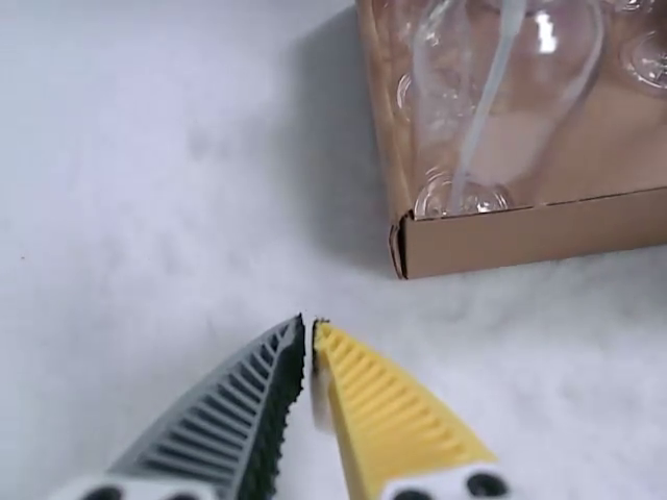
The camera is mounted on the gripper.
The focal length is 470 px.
Estimate depth: point (76, 365). Measure in mm. A rough figure will do. 164 mm
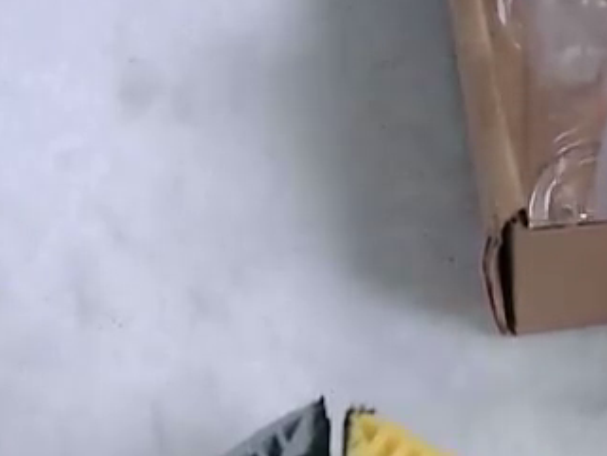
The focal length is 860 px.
Estimate depth: point (590, 328). Measure in mm. A rough figure will do. 158 mm
